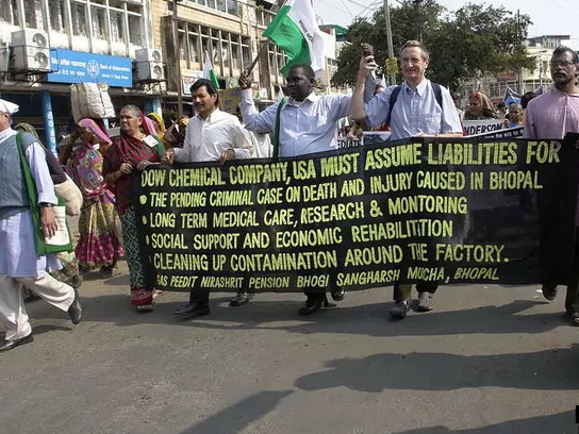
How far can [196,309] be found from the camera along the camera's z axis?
17.4 ft

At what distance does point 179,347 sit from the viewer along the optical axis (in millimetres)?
4519

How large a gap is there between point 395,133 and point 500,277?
1.38m

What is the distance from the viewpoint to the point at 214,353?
431 centimetres

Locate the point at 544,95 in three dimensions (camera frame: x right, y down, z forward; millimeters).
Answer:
(1963, -941, 4611)

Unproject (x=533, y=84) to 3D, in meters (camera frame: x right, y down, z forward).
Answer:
(25.51, -13.87, 62.63)

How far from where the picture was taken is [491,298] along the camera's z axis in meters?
5.04

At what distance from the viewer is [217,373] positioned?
3.93 m

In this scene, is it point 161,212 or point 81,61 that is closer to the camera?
point 161,212

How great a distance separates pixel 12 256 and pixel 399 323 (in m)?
2.89

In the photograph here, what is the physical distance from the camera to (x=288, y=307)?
5268 millimetres

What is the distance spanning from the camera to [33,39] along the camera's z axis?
2236cm

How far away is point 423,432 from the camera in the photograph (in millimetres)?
2905

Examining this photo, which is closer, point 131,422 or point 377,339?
point 131,422

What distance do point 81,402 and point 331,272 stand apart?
6.41 ft

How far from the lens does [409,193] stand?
4523 mm

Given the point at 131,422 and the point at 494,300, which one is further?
the point at 494,300

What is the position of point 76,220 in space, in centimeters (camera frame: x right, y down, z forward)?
(-388, 7, 1183)

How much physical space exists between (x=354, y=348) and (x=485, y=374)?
0.94 metres

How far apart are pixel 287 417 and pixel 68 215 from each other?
3.76m

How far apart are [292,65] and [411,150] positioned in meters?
1.36

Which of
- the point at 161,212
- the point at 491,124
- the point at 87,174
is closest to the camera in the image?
the point at 161,212

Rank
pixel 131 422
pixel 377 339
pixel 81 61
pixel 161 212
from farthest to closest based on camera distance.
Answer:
pixel 81 61 > pixel 161 212 > pixel 377 339 > pixel 131 422
